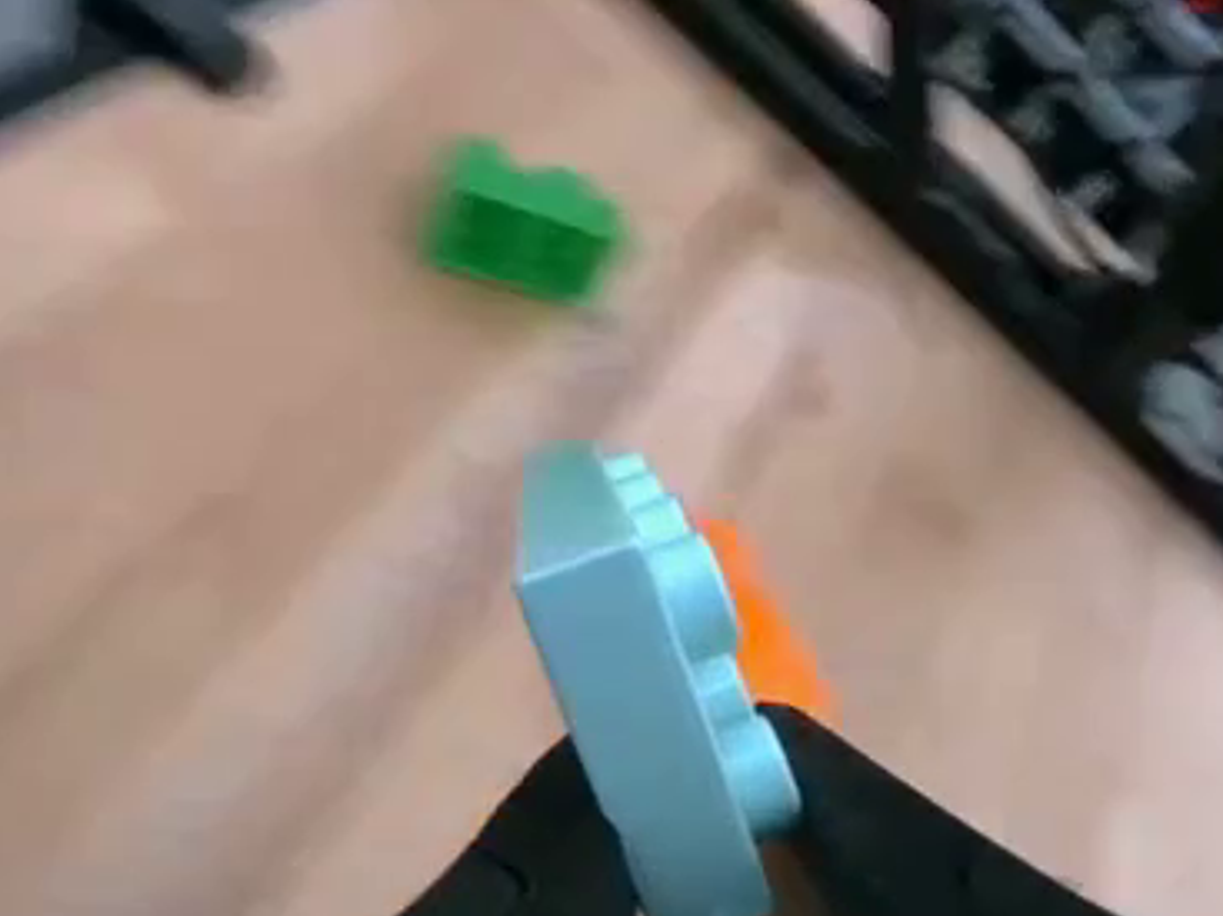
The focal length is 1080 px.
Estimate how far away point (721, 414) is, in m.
0.40
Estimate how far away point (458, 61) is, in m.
0.41
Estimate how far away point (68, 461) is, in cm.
26.2
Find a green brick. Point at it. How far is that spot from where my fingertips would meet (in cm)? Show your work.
Where the fingertips would meet: at (687, 749), depth: about 10.9 cm
Green brick: at (521, 221), depth: about 34.7 cm
Ahead = object depth - fingertip depth = 34.7 - 10.9 = 23.8 cm
Right of the fingertips: about -3.0 cm
Down from the fingertips: about -12.9 cm
Straight-line distance = sqrt(ahead^2 + right^2 + down^2) = sqrt(23.8^2 + (-3.0)^2 + (-12.9)^2) = 27.2 cm
